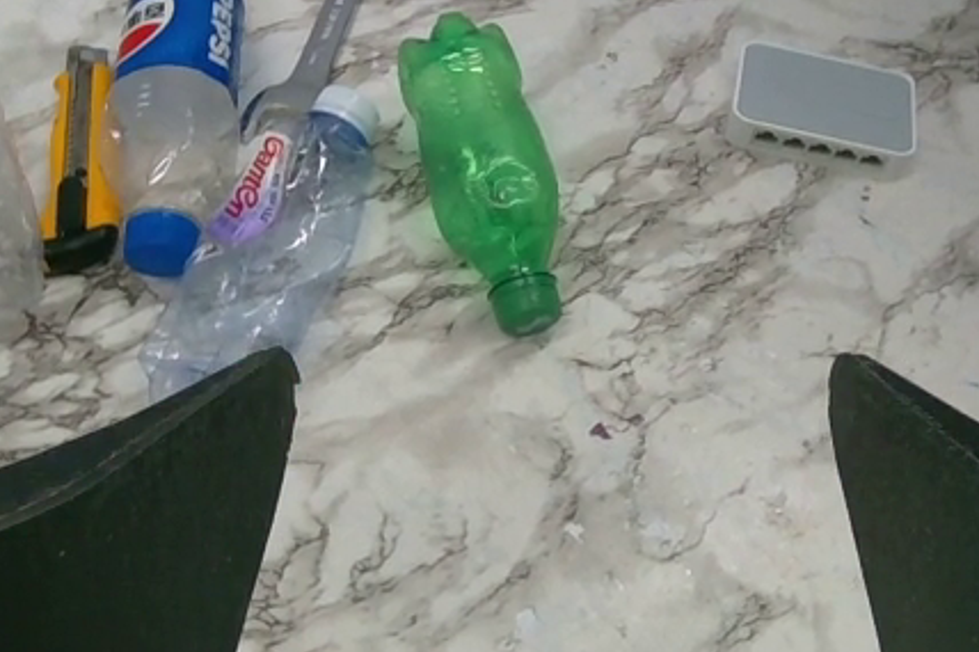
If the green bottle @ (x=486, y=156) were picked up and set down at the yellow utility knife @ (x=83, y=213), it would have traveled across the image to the left.
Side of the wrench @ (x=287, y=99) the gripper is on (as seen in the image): right
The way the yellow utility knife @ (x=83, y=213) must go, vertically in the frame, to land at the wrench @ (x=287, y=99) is up.
